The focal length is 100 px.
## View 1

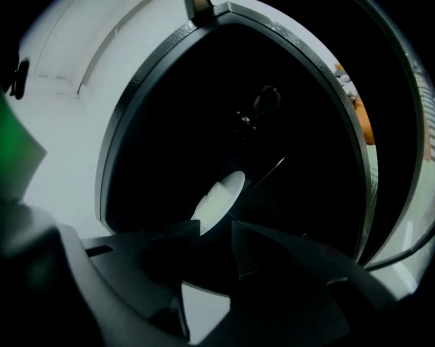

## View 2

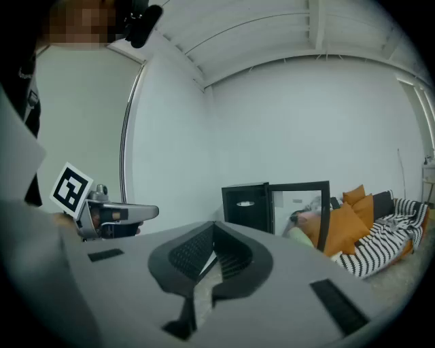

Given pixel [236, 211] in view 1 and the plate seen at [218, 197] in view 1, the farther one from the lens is pixel [236, 211] in view 1.
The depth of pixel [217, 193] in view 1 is 0.17 metres.
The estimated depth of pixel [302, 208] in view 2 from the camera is 0.47 metres.
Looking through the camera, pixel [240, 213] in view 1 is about 0.42 metres away.
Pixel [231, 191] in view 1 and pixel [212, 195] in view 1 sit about 0.03 metres from each other.
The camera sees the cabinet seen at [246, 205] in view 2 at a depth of 0.83 metres.
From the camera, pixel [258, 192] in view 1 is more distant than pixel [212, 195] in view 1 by 0.21 metres.
